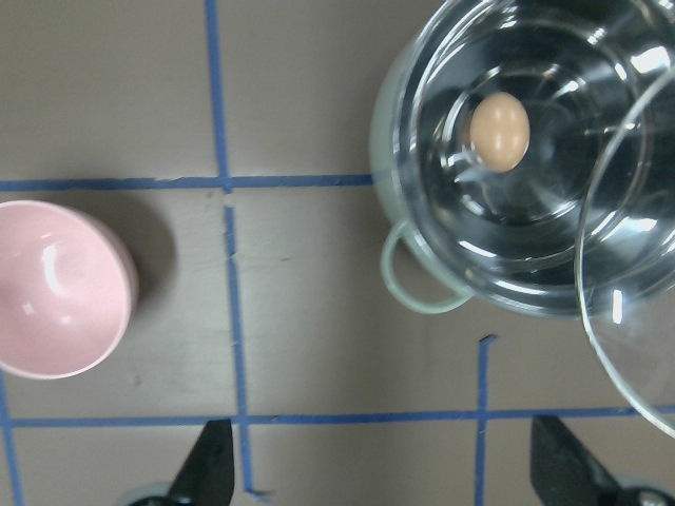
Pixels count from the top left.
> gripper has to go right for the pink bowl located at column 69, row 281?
no
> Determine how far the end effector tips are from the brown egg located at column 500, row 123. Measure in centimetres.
26.8 cm
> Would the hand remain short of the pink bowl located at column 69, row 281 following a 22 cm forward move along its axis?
yes
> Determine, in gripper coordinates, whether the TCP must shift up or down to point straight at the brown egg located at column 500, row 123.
up
